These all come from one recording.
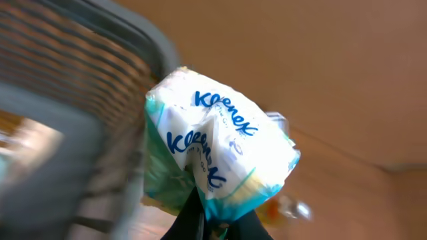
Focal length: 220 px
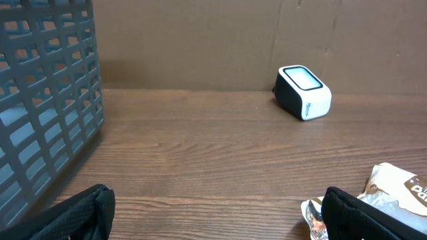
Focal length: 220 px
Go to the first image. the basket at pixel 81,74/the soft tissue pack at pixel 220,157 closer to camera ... The soft tissue pack
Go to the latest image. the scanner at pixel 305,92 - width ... 3.9 inches
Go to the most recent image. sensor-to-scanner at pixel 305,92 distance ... 18.3 inches
